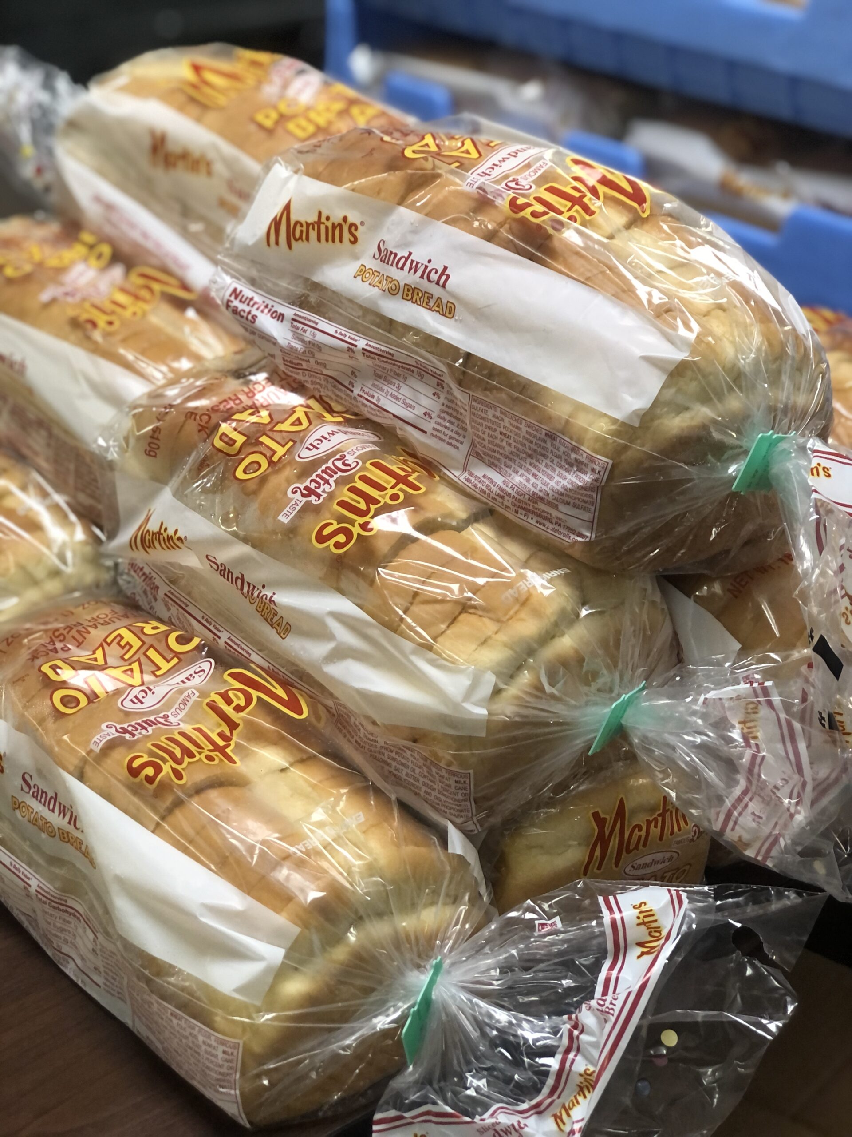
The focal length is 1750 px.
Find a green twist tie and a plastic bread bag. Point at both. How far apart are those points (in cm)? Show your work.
Green twist tie: pixel (420, 1013), depth ≈ 62.8 cm
Plastic bread bag: pixel (533, 338), depth ≈ 64.2 cm
Difference in the image plane ≈ 24.8 cm
Depth difference = 64.2 - 62.8 = 1.4 cm
Total distance = √(difference in the image plane² + depth difference²) = √(24.8² + 1.4²) = 24.8 cm
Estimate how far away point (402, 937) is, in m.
0.63
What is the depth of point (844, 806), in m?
0.66
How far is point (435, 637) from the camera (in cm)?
64.2
